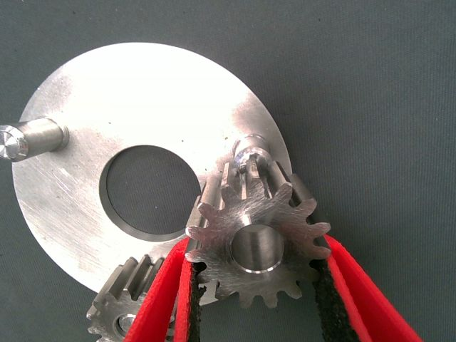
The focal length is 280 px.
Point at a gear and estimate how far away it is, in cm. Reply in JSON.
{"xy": [254, 210], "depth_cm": 7.1}
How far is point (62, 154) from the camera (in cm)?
12.8
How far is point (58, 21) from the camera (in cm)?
11.8
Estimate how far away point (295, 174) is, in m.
0.09
